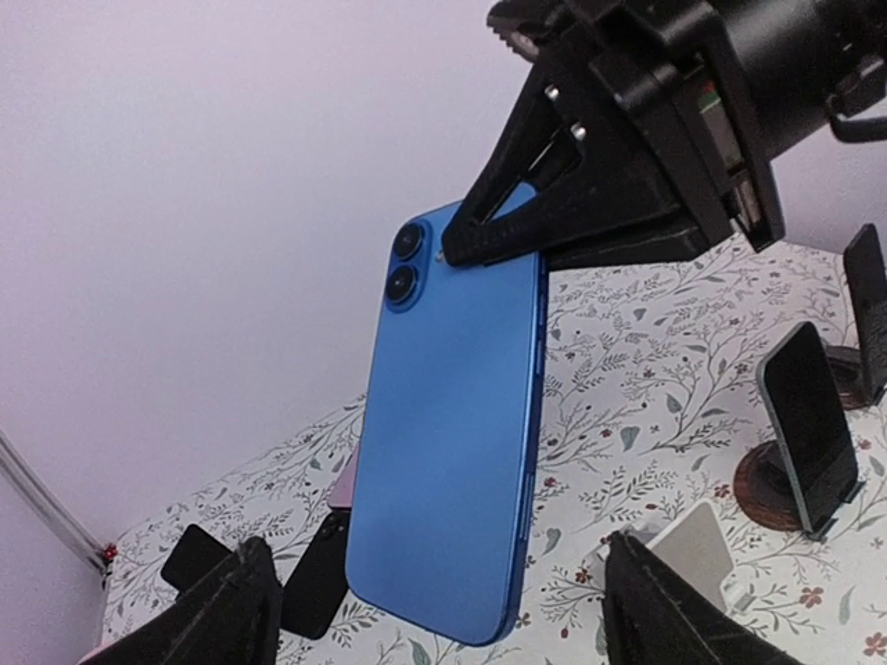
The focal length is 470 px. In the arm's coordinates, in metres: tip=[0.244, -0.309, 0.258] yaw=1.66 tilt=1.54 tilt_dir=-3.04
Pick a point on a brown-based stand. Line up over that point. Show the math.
Brown-based stand: at (768, 506)
Where the gripper would land: (484, 629)
Gap right in the image ≈ 0.184 m
Gap up in the image ≈ 0.132 m
Image right, in the arm's axes = (cos(yaw), sin(yaw)) = (cos(1.66), sin(1.66)) = (-0.089, 0.996)
Image up, in the arm's axes = (-sin(yaw), cos(yaw)) = (-0.996, -0.089)
Move = gap right * image right + gap up * image up = 0.184 * (-0.089, 0.996) + 0.132 * (-0.996, -0.089) = (-0.148, 0.172) m
Target = tip + move = (0.244, -0.309) + (-0.148, 0.172) = (0.096, -0.137) m
Length of the move = sqrt((-0.148)^2 + 0.172^2) = 0.227 m
Lined up already (within 0.02 m)? 0.227 >= 0.02, so no
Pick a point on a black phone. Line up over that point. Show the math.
Black phone: at (198, 553)
Where the gripper would land: (484, 629)
Gap right in the image ≈ -0.306 m
Gap up in the image ≈ 0.171 m
Image right, in the arm's axes = (cos(yaw), sin(yaw)) = (cos(1.66), sin(1.66)) = (-0.089, 0.996)
Image up, in the arm's axes = (-sin(yaw), cos(yaw)) = (-0.996, -0.089)
Move = gap right * image right + gap up * image up = -0.306 * (-0.089, 0.996) + 0.171 * (-0.996, -0.089) = (-0.143, -0.320) m
Target = tip + move = (0.244, -0.309) + (-0.143, -0.320) = (0.101, -0.629) m
Length of the move = sqrt((-0.143)^2 + (-0.320)^2) = 0.350 m
Lined up already (within 0.02 m)? 0.350 >= 0.02, so no
